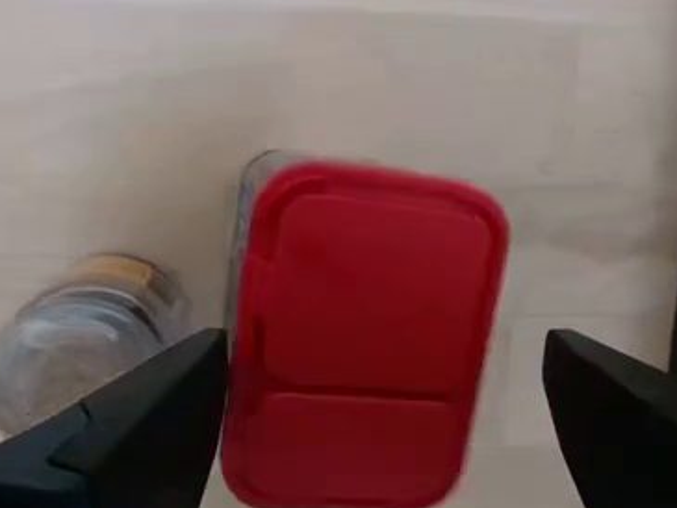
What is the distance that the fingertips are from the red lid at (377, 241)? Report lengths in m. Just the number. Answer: 0.021
